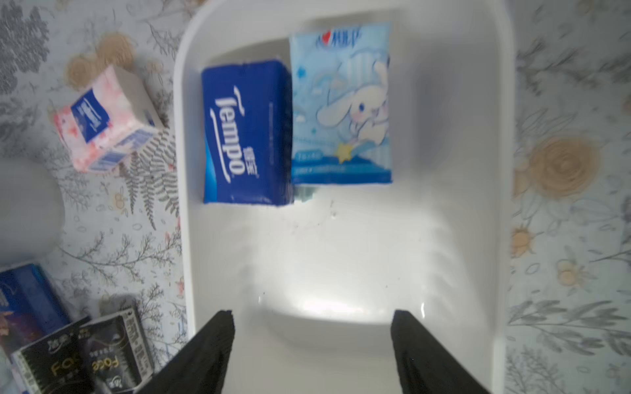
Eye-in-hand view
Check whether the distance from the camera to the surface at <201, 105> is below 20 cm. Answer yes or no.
yes
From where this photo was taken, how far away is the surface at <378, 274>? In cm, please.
about 16.9 cm
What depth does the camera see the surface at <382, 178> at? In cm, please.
about 11.0 cm
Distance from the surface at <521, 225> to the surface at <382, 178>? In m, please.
about 0.120 m
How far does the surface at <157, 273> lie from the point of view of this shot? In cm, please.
about 20.8 cm
